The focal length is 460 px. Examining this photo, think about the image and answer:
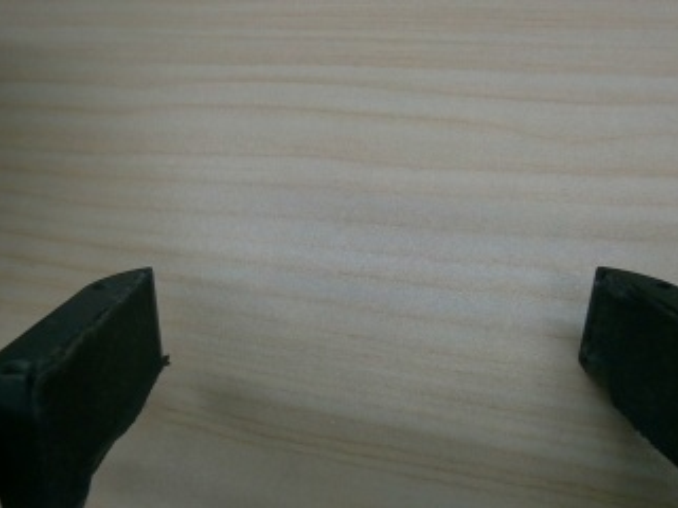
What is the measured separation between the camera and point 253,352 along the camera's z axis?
0.364ft

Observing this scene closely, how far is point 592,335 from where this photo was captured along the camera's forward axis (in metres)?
0.08

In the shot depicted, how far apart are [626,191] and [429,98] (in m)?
0.06

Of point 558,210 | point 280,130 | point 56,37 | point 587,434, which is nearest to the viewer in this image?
point 587,434

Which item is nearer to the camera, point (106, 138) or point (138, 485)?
point (138, 485)

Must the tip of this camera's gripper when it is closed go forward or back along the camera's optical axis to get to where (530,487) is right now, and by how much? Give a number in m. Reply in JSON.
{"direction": "back", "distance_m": 0.021}

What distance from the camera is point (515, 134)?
128 mm

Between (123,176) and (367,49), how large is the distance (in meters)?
0.09

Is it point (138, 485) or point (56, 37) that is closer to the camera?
point (138, 485)

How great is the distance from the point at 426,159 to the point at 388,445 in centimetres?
7.5

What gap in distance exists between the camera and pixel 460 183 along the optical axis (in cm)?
12.3

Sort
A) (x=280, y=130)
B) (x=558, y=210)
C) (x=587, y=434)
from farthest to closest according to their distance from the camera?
1. (x=280, y=130)
2. (x=558, y=210)
3. (x=587, y=434)

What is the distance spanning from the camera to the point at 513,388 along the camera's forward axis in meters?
0.10

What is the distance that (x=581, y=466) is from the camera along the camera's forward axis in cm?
9.2

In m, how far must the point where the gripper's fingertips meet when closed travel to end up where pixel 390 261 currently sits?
0.009

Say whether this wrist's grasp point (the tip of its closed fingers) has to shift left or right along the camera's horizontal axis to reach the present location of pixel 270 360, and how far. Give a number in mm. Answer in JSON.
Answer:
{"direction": "left", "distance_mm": 22}

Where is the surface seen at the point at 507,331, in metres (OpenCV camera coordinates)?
(0.038, 0.018, 0.105)

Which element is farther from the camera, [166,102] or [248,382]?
[166,102]

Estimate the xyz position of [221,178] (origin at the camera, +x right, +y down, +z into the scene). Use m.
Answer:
(-0.035, -0.022, 0.135)

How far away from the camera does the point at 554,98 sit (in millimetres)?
131

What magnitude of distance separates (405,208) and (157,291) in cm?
6.9

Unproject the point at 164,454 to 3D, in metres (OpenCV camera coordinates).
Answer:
(-0.040, 0.046, 0.103)

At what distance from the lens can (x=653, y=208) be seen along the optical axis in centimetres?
11.3

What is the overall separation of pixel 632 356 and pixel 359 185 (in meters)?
0.08

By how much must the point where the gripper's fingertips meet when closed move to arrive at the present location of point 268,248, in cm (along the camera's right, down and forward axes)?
(-2.5, -0.8, 1.0)

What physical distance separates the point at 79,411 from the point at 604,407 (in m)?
0.10

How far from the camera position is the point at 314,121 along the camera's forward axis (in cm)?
13.9
